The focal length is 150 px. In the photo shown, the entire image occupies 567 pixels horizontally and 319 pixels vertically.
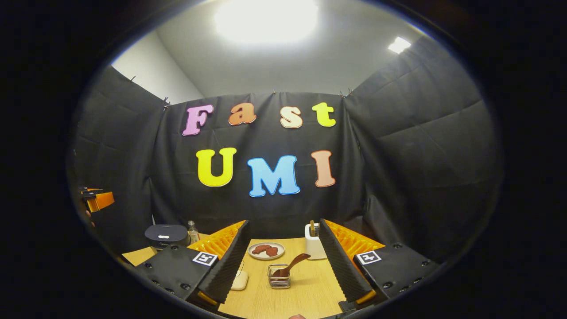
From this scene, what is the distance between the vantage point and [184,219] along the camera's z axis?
0.859 m

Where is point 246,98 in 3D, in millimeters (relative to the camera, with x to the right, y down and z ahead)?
(-350, -663, 1148)

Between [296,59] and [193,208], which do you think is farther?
[296,59]

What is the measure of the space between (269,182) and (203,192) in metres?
0.512

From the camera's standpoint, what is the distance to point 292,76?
2.178 meters

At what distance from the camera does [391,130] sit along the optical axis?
2.368 ft

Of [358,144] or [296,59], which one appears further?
[296,59]

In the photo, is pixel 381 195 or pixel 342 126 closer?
pixel 381 195

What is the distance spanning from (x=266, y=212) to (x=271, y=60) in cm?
248.1

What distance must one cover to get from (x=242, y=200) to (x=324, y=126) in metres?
0.932

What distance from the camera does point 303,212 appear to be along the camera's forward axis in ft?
3.101

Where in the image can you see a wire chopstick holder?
[279, 282]

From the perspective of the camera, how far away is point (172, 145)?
933 mm

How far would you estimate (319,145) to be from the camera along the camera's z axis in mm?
1085

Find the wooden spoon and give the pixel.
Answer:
(292, 264)

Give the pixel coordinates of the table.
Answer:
(305, 290)

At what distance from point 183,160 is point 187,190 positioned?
27.9 cm

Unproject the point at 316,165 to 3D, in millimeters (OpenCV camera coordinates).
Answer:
(239, 22, 1039)

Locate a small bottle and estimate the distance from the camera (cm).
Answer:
[193,231], 60.8 cm

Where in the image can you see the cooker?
[166, 235]

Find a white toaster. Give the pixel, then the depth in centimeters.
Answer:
[313, 243], 50.9 centimeters

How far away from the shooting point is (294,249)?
656mm

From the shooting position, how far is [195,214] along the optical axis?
2.906ft
